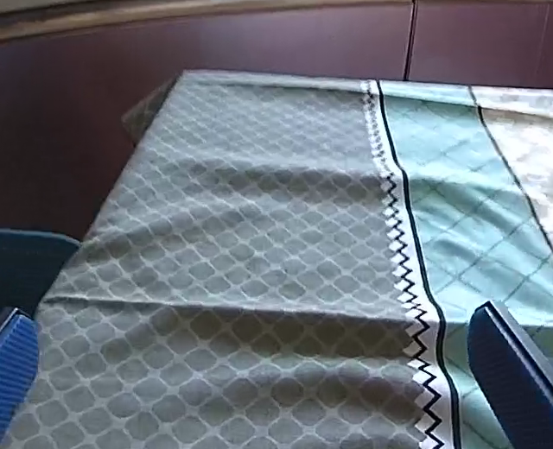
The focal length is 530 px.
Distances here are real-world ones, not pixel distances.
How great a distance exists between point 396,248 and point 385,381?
9.2 centimetres

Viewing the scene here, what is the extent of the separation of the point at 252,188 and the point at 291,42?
39.5 centimetres

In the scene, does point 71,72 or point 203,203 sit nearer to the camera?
point 203,203

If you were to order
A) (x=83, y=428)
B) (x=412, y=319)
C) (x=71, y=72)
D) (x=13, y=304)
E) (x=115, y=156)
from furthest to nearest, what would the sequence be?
(x=115, y=156) > (x=71, y=72) > (x=13, y=304) > (x=412, y=319) > (x=83, y=428)

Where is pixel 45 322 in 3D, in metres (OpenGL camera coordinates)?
(-0.101, -0.046, -0.218)

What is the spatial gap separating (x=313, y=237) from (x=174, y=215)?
0.243 ft

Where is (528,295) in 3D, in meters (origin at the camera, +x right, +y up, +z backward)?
(0.128, -0.039, -0.248)

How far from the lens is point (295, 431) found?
0.188 meters

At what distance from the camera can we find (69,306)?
0.745 ft

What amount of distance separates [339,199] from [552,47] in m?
0.840

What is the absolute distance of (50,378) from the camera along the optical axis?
19.2 cm

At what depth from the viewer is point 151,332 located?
0.216 m

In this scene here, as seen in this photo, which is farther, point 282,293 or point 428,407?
point 282,293

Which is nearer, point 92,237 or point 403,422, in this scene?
point 403,422

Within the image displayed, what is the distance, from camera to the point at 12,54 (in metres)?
0.497

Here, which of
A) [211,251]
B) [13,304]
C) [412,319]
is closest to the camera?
[412,319]

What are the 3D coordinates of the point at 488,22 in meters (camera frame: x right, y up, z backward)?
(0.353, 0.323, -0.780)

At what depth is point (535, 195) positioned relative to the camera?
32.4 centimetres

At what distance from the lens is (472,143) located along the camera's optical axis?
376 millimetres

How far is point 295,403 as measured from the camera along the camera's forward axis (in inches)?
7.75

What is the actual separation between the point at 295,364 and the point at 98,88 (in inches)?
18.26

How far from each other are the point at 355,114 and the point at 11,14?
14.64 inches

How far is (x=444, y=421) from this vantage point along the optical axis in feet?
0.627
